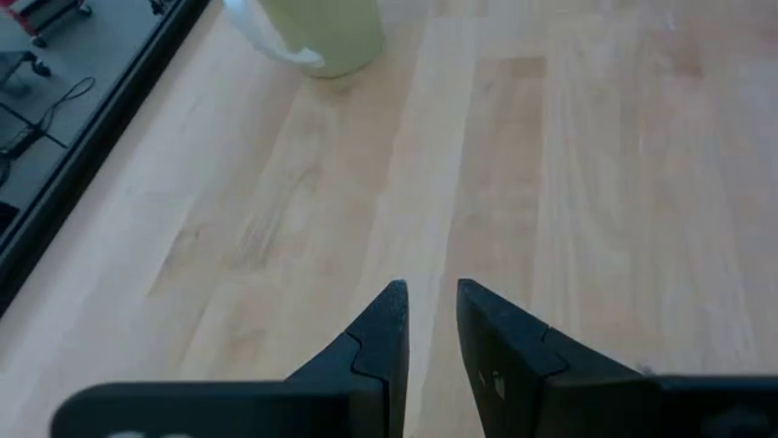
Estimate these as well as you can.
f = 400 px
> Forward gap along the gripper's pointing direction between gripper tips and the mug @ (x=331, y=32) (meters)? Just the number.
0.211
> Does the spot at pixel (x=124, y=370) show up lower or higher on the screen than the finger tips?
lower
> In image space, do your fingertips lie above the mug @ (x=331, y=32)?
no
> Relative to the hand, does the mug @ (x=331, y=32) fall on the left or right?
left
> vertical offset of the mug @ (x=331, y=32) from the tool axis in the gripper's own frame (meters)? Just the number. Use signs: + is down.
-0.088
